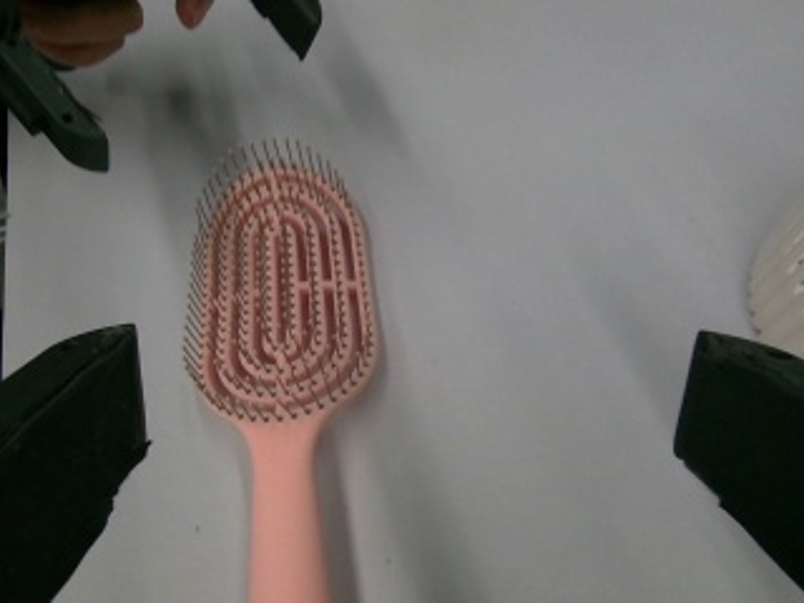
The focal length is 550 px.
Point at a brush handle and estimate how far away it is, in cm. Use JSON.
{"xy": [290, 571], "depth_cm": 15.9}
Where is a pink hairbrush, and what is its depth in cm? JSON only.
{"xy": [282, 345], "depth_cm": 20.5}
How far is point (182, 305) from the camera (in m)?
0.236
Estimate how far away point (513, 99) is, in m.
0.281
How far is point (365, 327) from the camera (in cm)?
21.4
